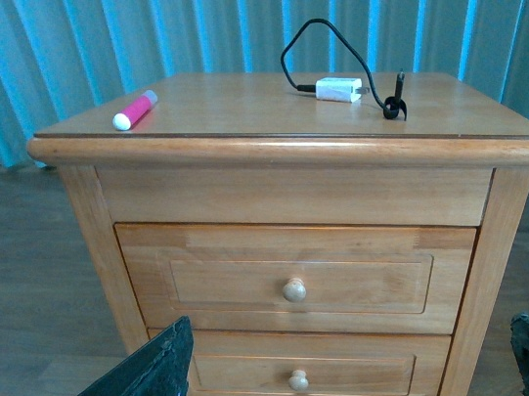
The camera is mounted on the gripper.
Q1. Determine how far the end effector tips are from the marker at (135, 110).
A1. 37.0 centimeters

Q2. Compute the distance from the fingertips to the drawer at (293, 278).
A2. 32.4 centimeters

